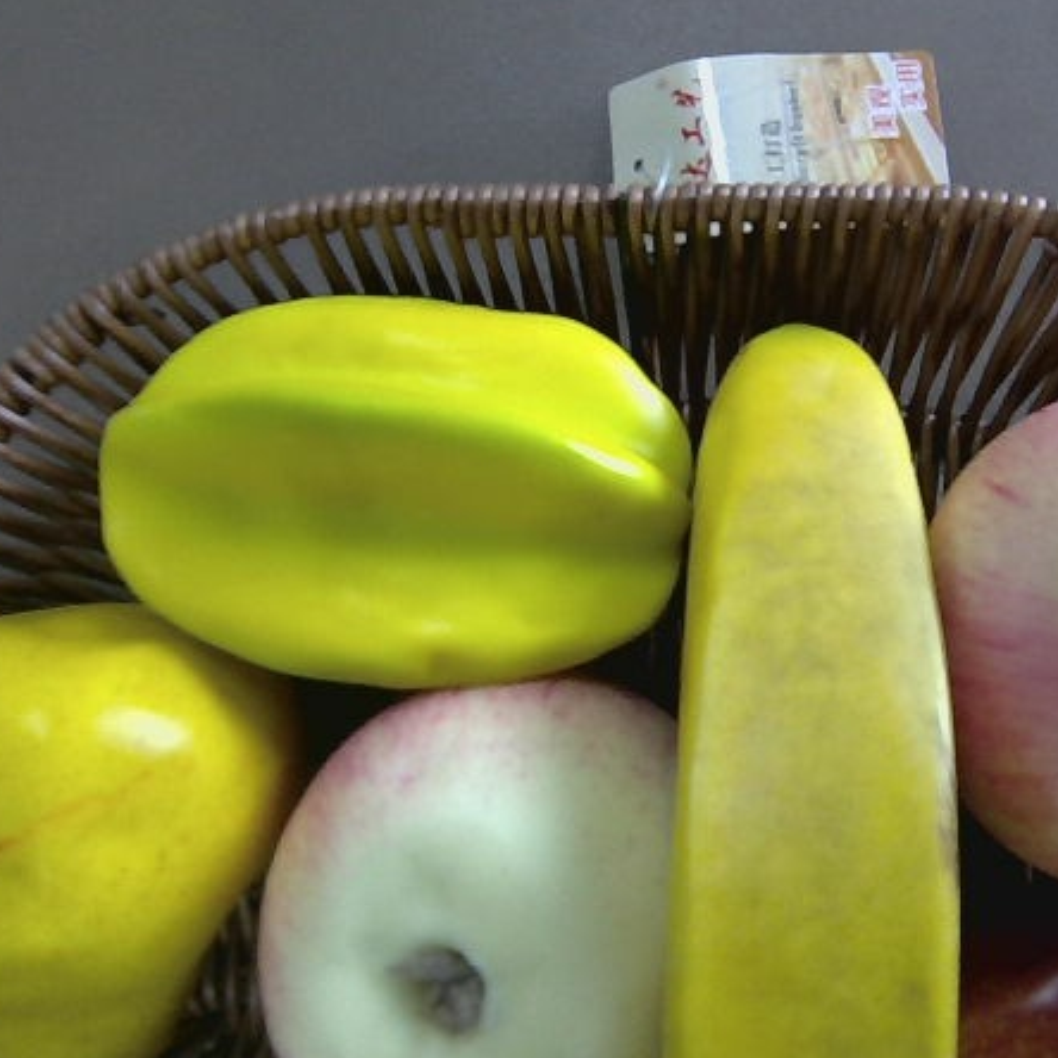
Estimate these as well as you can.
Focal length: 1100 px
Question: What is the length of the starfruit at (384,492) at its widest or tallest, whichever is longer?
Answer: 9.9 cm

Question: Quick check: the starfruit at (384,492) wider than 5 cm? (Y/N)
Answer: Y

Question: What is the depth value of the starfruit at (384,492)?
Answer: 17.3 cm

